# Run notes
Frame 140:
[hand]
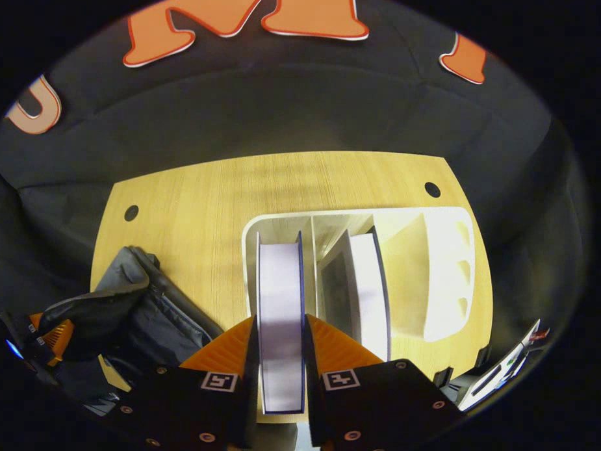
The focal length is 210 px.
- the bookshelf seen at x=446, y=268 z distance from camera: 0.255 m
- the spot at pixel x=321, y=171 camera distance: 0.513 m
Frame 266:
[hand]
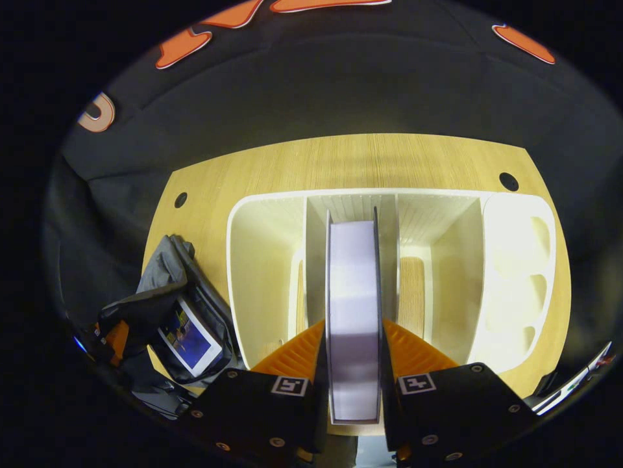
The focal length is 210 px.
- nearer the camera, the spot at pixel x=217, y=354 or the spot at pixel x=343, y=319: the spot at pixel x=343, y=319
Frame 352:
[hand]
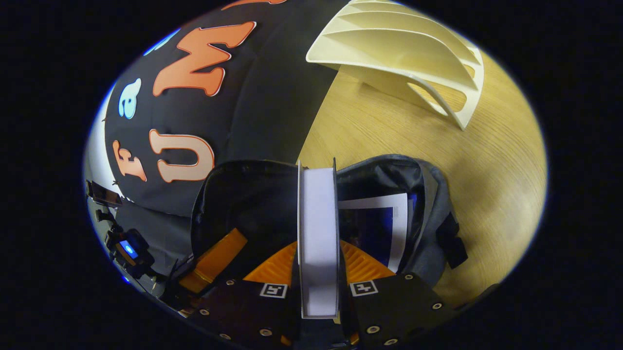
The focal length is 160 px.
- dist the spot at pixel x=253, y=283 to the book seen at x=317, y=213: 0.084 m
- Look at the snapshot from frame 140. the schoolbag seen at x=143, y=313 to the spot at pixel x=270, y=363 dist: 0.388 m
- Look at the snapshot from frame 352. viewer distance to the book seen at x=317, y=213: 0.132 m
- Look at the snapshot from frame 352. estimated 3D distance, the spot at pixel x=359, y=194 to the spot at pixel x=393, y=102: 0.223 m
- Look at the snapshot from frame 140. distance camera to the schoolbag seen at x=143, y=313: 0.312 m
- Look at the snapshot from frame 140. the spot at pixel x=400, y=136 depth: 0.453 m
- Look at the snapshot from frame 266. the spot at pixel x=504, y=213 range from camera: 0.132 m
